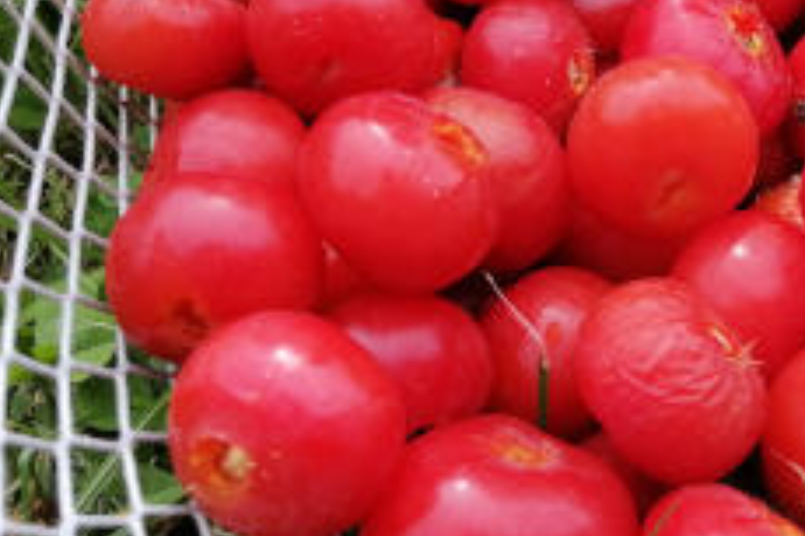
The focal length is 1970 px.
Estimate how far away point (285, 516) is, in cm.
20.1
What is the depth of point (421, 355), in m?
0.217
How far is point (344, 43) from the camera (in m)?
0.229
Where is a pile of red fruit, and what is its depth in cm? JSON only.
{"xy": [586, 113], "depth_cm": 23.1}
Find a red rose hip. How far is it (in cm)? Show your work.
Location: (285, 429)
Opposite edges: (194, 355), (372, 502)
Apparent size = sqrt((372 - 194)**2 + (502 - 355)**2) = 231 px
Physical size ~ 2.3 cm
Distance from the camera = focal length * physical size / apparent size = 1970 * 2.3 / 231 = 19.6 cm
